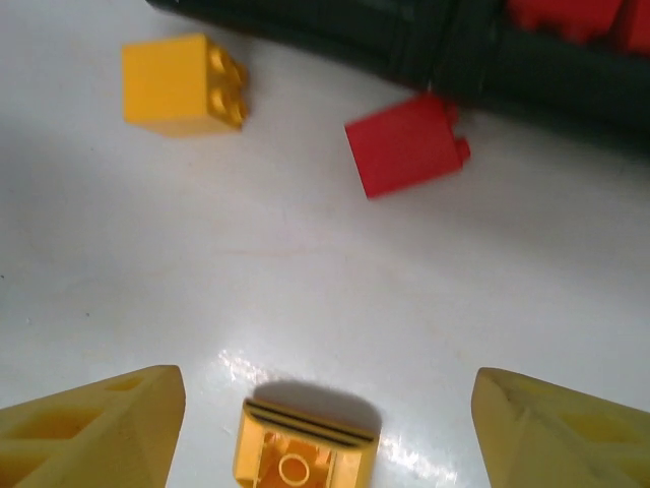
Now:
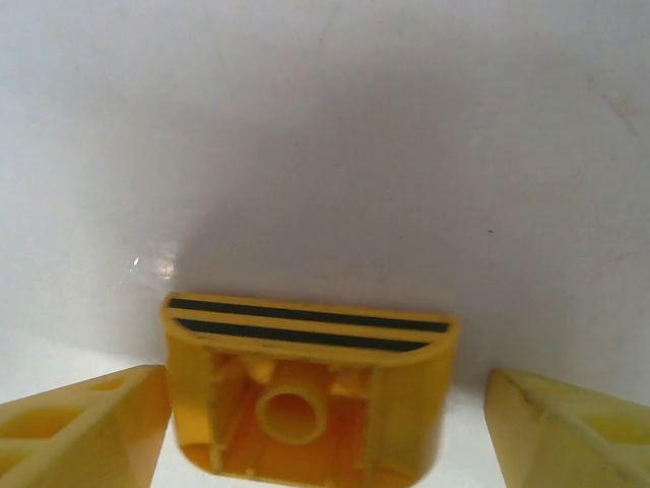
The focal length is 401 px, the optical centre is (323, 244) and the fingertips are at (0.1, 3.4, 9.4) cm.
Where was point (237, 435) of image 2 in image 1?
[266, 476]
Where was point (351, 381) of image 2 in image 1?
[324, 457]
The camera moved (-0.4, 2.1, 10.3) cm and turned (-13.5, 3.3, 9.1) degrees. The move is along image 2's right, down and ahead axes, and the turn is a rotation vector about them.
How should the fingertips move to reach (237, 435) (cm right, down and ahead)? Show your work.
Same point in image 1: (266, 476)
Lens distortion: small
Without the rotation = (266, 476) rotated by (13.5, -3.3, -9.1) degrees = (276, 372)
Shift in y = 372 − 435 = -63 px
Pixels from centre = 372 − 244 = 128 px
Depth = (focal length × move down − pixels from centre × move ahead) ÷ shift = (401 × 2.1 − 128 × 10.3) ÷ (-63) = (842.1 − 1318.4) ÷ (-63) = -476.3 ÷ (-63) = 7.6 cm
Right of the camera = (x − centre x) × depth ÷ focal length = (237 − 323) × 7.6 ÷ 401 = -1.6 cm
Down from the camera = (y − centre y) × depth ÷ focal length = (435 − 244) × 7.6 ÷ 401 = 3.6 cm
Offset = (right, down, depth) − fingertips = (-1.6, 3.6, 7.6) − (0.1, 3.4, 9.4) = (-1.7, 0.2, -1.8) cm
Would the fingertips close on that exact spot? yes
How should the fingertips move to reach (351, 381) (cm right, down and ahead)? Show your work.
Same point in image 1: (324, 457)
Lens distortion: small, but the shift is too small to rely on once the turn is undone
Depth by eye ≈ 7.5 cm
Right of the camera = (x − centre x) × depth ÷ focal length = (351 − 323) × 7.5 ÷ 401 = 0.5 cm
Down from the camera = (y − centre y) × depth ÷ focal length = (381 − 244) × 7.5 ÷ 401 = 2.6 cm
Offset = (right, down, depth) − fingertips = (0.5, 2.6, 7.5) − (0.1, 3.4, 9.4) = (0.4, -0.8, -1.9) cm
Would the fingertips close on that exact spot? maybe
